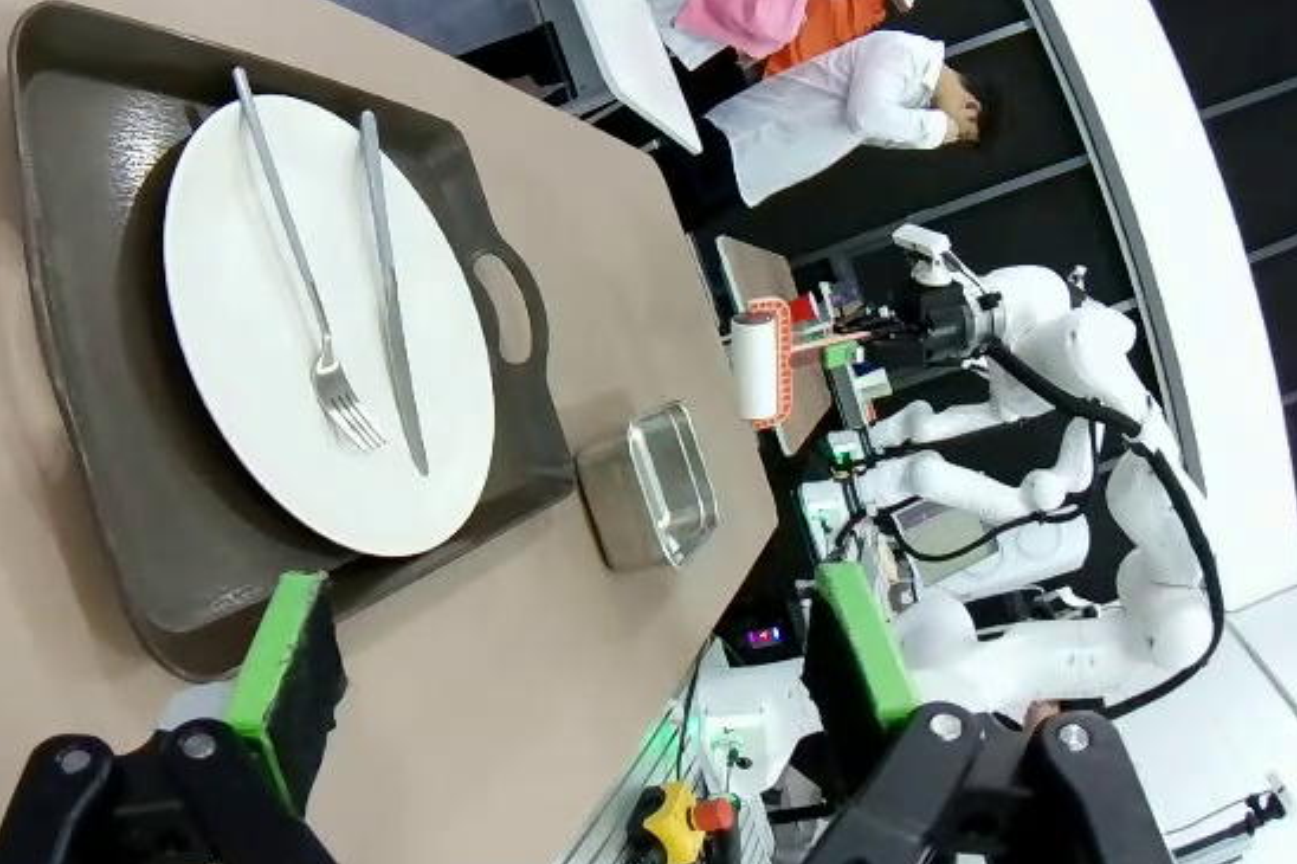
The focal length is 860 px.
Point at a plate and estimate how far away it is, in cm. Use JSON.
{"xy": [242, 363], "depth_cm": 37.1}
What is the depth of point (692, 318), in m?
1.171
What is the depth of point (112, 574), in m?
0.271
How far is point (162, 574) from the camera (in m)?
0.310
